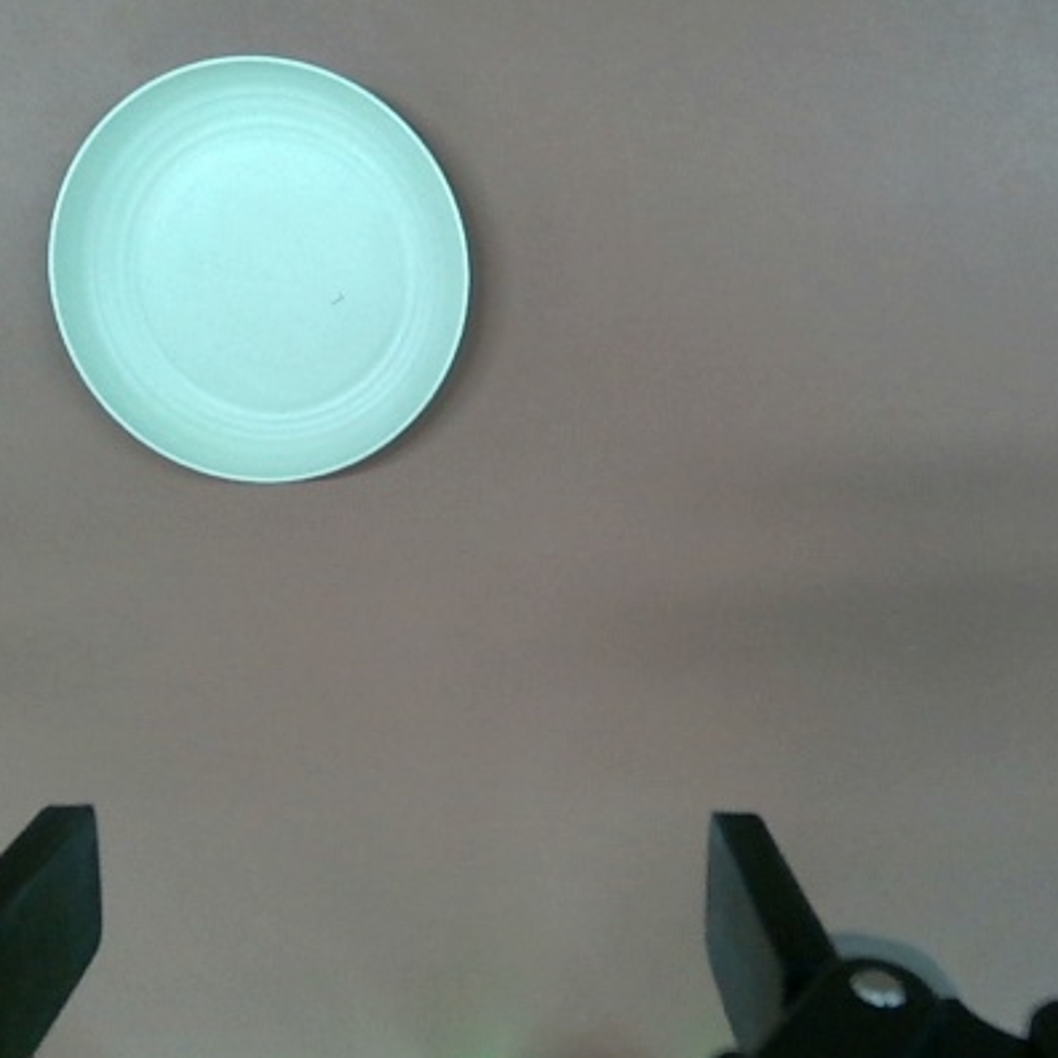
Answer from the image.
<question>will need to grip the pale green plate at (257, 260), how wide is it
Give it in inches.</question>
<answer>8.8</answer>
